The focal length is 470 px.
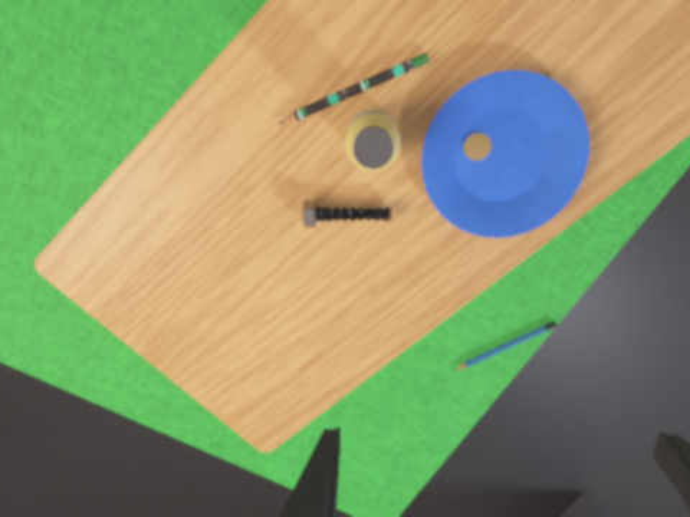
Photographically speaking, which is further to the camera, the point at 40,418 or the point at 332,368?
the point at 40,418

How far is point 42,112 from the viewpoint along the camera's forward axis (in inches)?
17.52

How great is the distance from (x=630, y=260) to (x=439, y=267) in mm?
1074

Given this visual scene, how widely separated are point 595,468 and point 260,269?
1.584m

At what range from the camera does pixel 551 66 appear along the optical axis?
411 mm

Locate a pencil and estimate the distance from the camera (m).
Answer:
(358, 88), 0.416 m

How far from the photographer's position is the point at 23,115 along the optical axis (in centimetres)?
44.7

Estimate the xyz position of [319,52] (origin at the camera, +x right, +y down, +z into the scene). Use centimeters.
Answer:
(-2.2, -18.2, 41.5)

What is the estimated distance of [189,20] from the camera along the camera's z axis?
1.350ft

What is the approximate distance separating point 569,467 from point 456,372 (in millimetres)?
1344

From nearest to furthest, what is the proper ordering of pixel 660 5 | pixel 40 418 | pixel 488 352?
pixel 660 5 < pixel 488 352 < pixel 40 418

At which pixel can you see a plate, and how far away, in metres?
(518, 157), 0.436 metres

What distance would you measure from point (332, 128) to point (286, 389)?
0.979ft

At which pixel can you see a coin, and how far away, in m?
[477, 147], 0.433 m

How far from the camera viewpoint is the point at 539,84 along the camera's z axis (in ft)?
1.319

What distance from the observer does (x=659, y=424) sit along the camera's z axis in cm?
149.0

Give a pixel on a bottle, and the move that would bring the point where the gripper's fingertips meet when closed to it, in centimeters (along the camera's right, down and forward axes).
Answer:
[373,140], offset (-0.9, -12.2, 25.1)

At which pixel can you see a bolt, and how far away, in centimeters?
(339, 214), 44.9 centimeters

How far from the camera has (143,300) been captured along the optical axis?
51.1cm

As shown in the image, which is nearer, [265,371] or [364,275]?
[364,275]

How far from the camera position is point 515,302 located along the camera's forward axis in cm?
49.5

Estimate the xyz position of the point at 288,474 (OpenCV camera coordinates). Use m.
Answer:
(-0.071, 0.271, 0.592)
